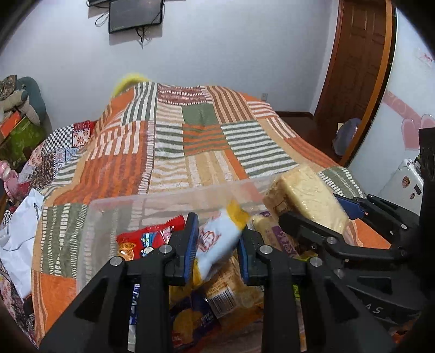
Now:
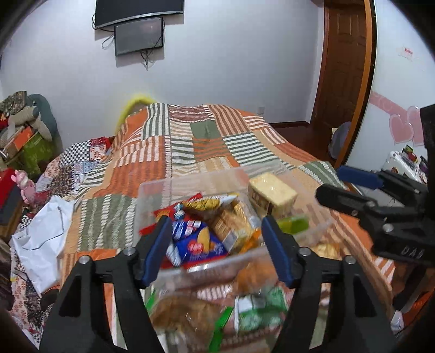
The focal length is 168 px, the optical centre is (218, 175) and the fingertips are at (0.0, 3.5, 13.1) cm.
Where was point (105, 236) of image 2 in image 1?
[62, 261]
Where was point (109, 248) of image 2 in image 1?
[68, 276]
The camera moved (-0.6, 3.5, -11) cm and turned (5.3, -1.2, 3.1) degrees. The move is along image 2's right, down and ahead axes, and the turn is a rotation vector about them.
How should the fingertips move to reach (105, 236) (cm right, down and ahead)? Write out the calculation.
In image 1: (62, 261)
Lens distortion: too large to triangulate
Estimated depth ~ 23.4 cm
Right of the camera ~ -20.1 cm
Down from the camera ~ 10.8 cm
From the fingertips = (right, down, depth) - fingertips = (-20.1, 10.8, 23.4) - (0.0, 3.5, 13.1) = (-20.1, 7.3, 10.3) cm
Between the fingers? no
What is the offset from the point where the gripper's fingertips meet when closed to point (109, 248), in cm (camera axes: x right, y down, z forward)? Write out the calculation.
In image 1: (68, 276)
Lens distortion: too large to triangulate
Estimated depth ~ 22.5 cm
Right of the camera ~ -18.8 cm
Down from the camera ~ 12.6 cm
From the fingertips = (right, down, depth) - fingertips = (-18.8, 12.6, 22.5) - (0.0, 3.5, 13.1) = (-18.8, 9.1, 9.4) cm
Between the fingers? no
